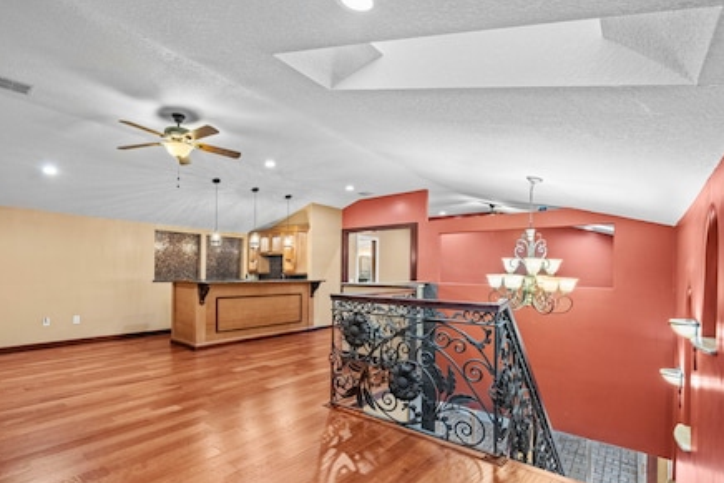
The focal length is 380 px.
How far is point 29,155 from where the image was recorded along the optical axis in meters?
3.98

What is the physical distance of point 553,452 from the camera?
3.21 meters

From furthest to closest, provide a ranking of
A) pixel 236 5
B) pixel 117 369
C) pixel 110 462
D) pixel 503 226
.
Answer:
pixel 503 226 > pixel 117 369 > pixel 110 462 > pixel 236 5

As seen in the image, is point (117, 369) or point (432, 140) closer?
point (432, 140)

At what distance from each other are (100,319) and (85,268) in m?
0.89

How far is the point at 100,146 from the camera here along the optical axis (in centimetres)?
418

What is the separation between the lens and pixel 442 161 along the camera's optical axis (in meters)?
4.24

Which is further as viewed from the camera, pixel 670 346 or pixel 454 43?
pixel 670 346

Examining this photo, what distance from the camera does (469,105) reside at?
2.49 m

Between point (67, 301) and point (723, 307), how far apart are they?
7.23 metres

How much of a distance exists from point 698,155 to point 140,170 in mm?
5590

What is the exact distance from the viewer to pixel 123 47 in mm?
2393

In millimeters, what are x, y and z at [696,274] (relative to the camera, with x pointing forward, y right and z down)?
(3569, 2598, 297)

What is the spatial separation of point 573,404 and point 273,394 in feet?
14.5

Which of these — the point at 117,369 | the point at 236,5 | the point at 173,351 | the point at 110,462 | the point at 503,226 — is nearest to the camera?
the point at 236,5

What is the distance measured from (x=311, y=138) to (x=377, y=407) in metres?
3.03

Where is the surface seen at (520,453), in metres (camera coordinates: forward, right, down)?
(2.71, 1.03, 1.45)

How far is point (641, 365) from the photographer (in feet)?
17.8

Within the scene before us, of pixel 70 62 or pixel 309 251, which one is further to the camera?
pixel 309 251

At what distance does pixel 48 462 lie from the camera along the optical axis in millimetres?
1932

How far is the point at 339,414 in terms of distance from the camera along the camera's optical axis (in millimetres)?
3064

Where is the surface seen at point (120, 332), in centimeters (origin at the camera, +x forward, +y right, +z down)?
(589, -423, 159)

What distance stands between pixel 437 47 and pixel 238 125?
2410 millimetres
